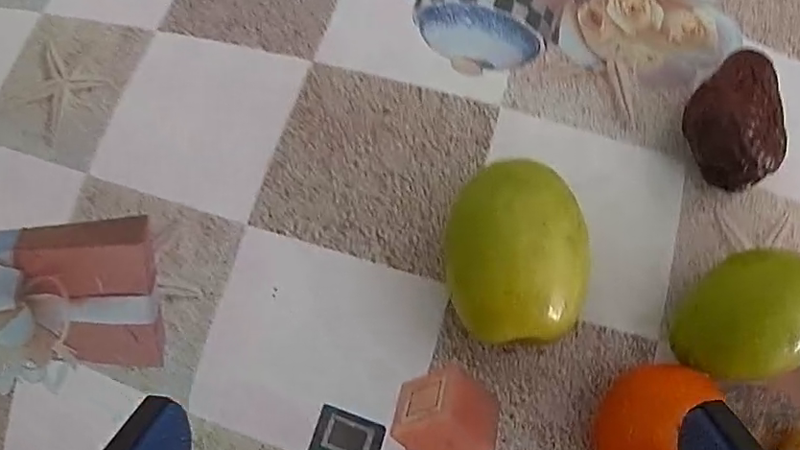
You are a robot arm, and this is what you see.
**If the image were rotated 180 degrees in its own plane, which side of the green fruits would the orange seen at [646, 441] be on, left or right?**
Left

**Pulling a blind down over this picture from the top, which disappears first: the orange seen at [646, 441] or the green fruits?**
The green fruits

**Between the orange seen at [646, 441] and the green fruits, which has the smaller pixel column number, counting from the image's left edge: the orange seen at [646, 441] or the green fruits?**
The green fruits

